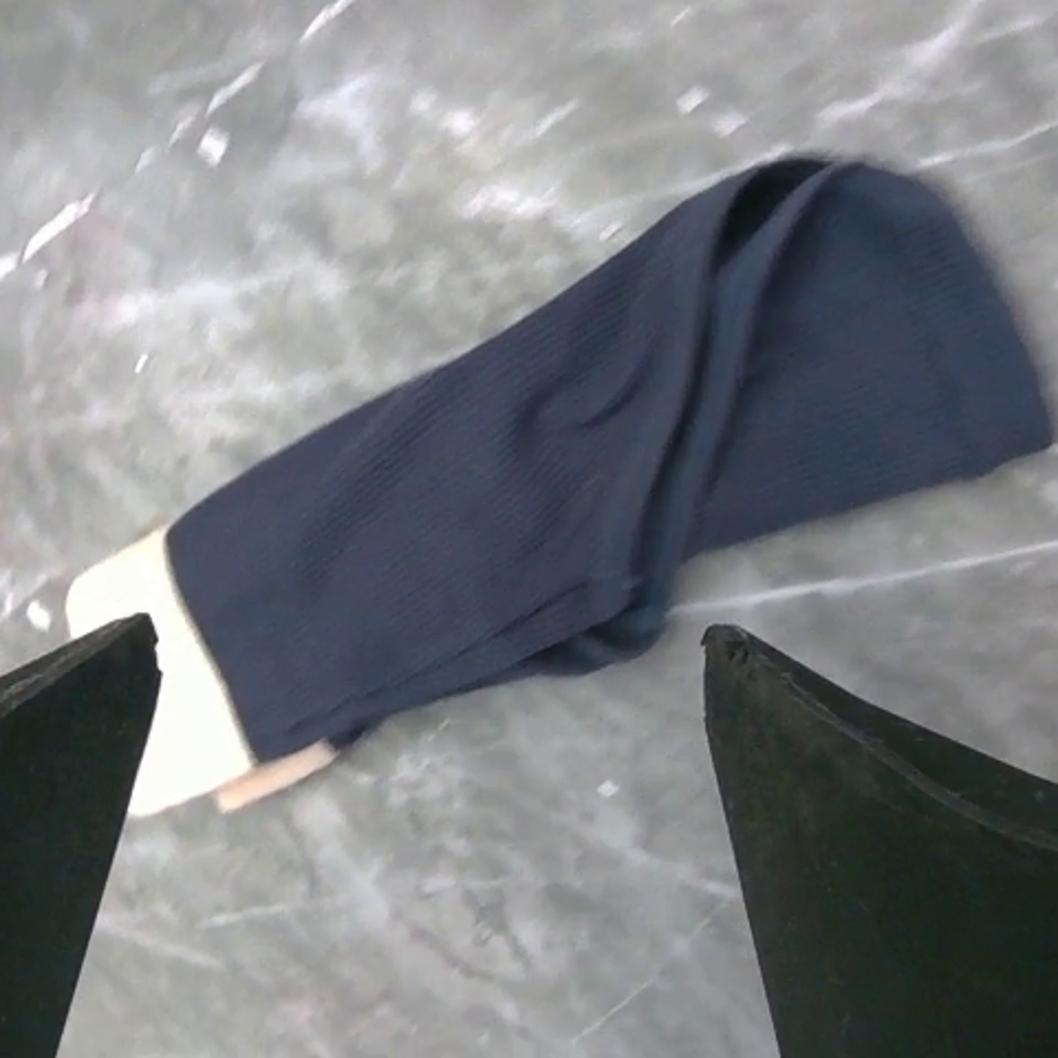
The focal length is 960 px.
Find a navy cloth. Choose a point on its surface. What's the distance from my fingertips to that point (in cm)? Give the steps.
Where the fingertips would meet: pixel (421, 645), depth ≈ 14.9 cm
Navy cloth: pixel (774, 373), depth ≈ 22.3 cm
Forward = object depth - fingertip depth = 22.3 - 14.9 = 7.4 cm
Right of the fingertips ≈ 8.0 cm
Down from the fingertips ≈ -5.4 cm
Straight-line distance = √(forward² + right² + down²) = √(7.4² + 8.0² + (-5.4)²) = 12.2 cm
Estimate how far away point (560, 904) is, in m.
0.273
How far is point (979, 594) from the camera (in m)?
0.241
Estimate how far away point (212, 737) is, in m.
0.240
